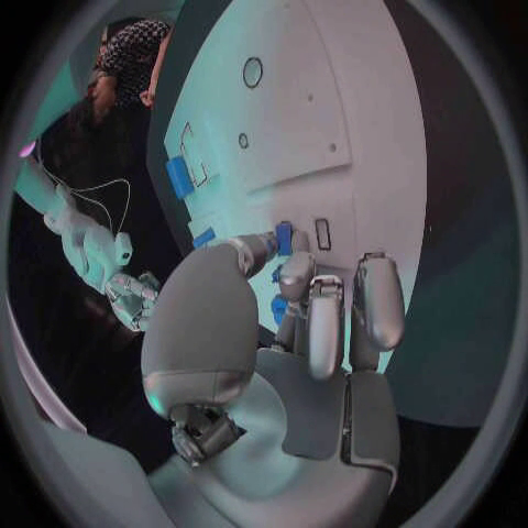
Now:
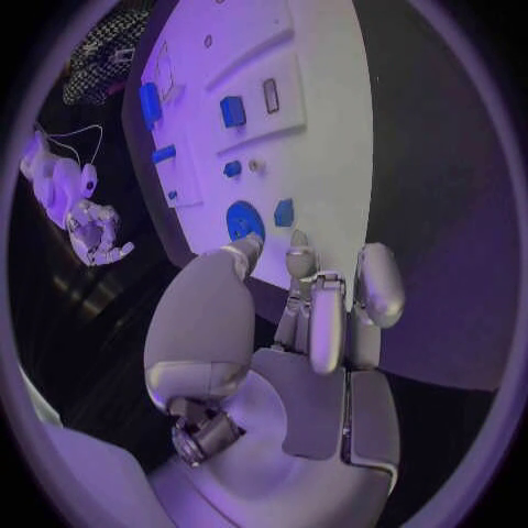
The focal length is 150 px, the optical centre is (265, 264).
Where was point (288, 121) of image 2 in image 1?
[339, 260]
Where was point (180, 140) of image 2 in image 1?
[219, 227]
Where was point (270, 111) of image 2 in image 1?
[321, 246]
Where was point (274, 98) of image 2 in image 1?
[326, 235]
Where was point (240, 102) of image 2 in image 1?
[289, 227]
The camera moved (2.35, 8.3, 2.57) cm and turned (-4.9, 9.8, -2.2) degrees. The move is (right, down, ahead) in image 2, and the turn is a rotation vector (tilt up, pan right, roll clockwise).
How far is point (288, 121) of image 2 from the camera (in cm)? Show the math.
In image 1: (339, 260)
Lens distortion: too large to triangulate
Depth by eye ≈ 10.1 cm
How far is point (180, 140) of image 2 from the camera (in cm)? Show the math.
In image 1: (219, 227)
Lens distortion: too large to triangulate
Depth by eye ≈ 18.1 cm
